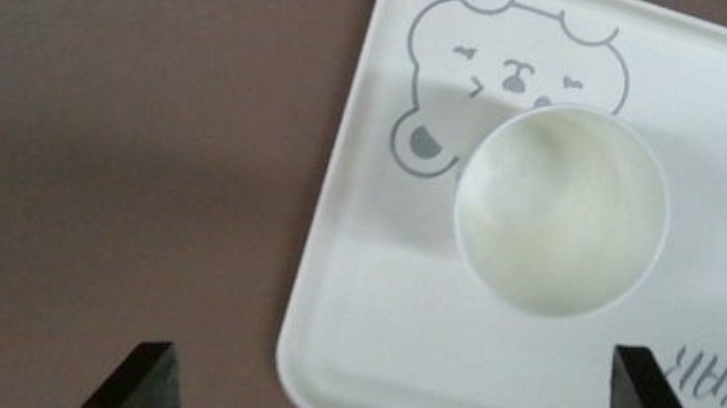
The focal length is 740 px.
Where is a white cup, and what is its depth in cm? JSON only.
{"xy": [559, 213], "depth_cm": 33.9}
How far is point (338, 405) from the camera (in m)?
0.333
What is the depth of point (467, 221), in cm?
33.6
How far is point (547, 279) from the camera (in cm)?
34.1
